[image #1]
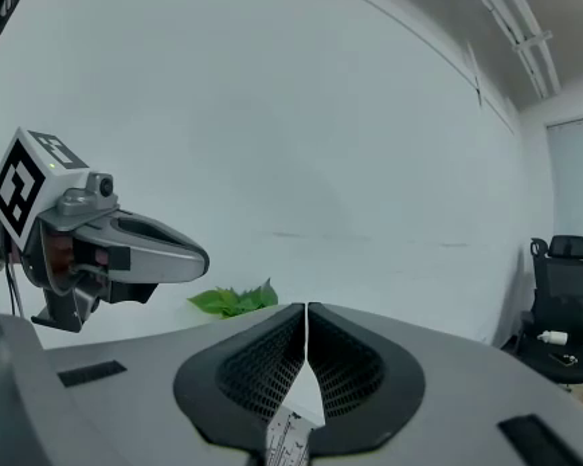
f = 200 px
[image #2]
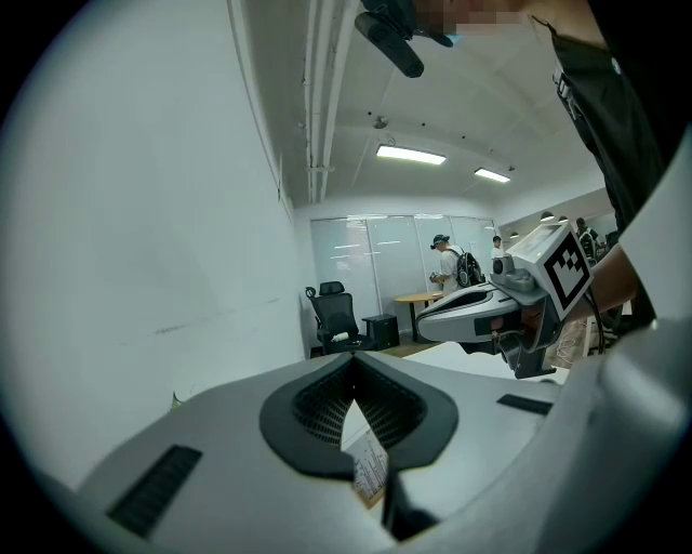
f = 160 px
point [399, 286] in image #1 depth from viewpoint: 67.3 cm
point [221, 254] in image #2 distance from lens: 44.9 cm
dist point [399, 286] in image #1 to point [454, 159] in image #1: 67.2 cm
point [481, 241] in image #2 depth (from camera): 353.9 cm
